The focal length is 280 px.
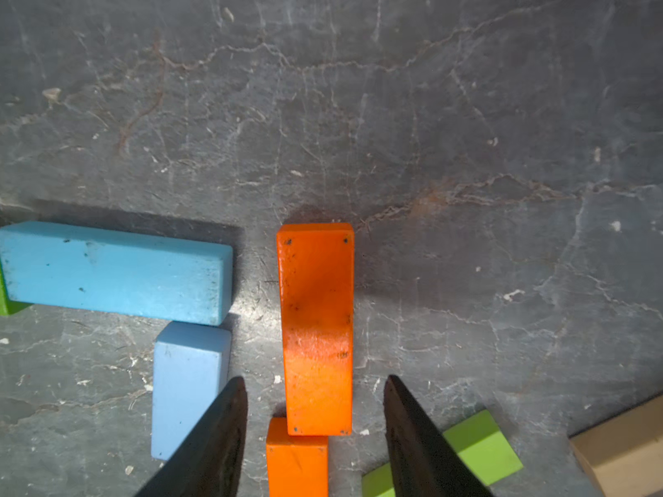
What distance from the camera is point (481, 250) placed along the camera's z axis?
123mm

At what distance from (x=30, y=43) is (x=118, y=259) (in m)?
0.08

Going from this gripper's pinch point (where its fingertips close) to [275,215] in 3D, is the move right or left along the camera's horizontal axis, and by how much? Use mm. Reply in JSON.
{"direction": "left", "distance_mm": 19}

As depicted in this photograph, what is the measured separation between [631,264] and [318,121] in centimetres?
14.5

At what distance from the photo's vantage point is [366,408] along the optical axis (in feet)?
0.47

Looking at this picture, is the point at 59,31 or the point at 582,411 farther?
the point at 582,411

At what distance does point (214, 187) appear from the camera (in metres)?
0.11

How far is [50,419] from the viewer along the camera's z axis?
0.459 feet

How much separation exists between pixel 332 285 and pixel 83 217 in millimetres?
109

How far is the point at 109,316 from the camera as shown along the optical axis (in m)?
0.13

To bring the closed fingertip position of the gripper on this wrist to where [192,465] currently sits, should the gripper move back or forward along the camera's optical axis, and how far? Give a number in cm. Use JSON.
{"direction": "back", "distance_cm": 3.6}

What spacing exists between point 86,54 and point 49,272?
0.260 feet

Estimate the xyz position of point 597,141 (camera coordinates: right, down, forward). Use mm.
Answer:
(102, -39, 112)

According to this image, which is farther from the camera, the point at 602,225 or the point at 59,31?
the point at 602,225

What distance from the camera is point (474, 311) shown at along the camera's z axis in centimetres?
13.1

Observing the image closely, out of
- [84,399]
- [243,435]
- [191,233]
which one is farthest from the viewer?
[84,399]

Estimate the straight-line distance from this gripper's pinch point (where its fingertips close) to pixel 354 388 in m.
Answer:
0.05

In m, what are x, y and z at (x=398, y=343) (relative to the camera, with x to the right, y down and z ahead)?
(0.031, 0.041, 0.134)

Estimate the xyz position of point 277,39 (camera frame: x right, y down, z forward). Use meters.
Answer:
(-0.020, -0.071, 0.098)

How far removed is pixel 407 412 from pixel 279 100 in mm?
105

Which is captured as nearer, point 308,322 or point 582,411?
point 308,322

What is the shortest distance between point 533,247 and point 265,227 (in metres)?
0.12

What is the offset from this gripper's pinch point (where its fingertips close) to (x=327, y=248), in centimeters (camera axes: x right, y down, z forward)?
(0.3, -4.8, 0.9)

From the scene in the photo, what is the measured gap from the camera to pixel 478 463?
0.14 m

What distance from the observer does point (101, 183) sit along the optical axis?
10.9 cm

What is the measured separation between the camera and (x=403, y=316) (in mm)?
130

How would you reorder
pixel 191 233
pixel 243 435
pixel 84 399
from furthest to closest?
pixel 84 399
pixel 191 233
pixel 243 435
